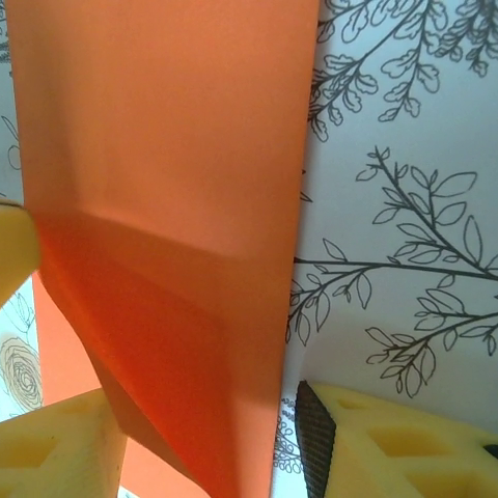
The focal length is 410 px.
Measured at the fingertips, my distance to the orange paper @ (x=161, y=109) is 6.9 centimeters.
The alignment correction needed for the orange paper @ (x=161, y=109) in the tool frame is 1.2 centimeters to the left and 6.1 centimeters up.
